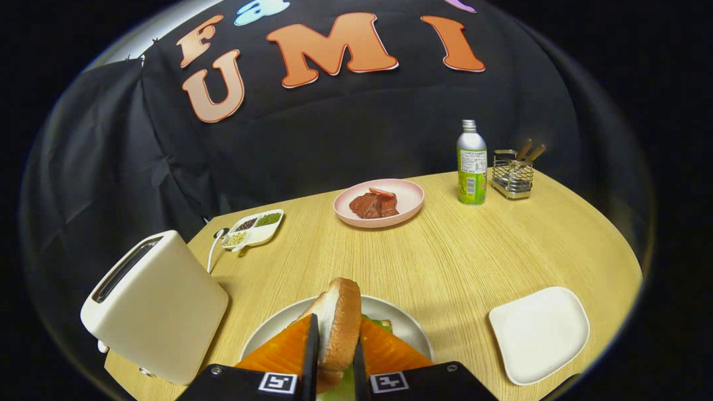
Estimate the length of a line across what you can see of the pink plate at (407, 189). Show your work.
Actual size: about 21.3 cm
Edges: (334, 209), (423, 198)
Size in pixels = sqrt((423 - 334)^2 + (209 - 198)^2) = 90 px
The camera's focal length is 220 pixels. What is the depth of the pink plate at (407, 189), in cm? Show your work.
Distance = focal length * actual size / size in pixels = 220 * 21.3 / 90 = 52.1 cm
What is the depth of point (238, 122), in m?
0.667
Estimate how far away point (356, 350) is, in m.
0.095
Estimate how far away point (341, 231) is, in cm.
46.1
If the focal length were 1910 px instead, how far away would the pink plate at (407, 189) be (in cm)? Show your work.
Distance = focal length * actual size / size in pixels = 1910 * 21.3 / 90 = 452.0 cm
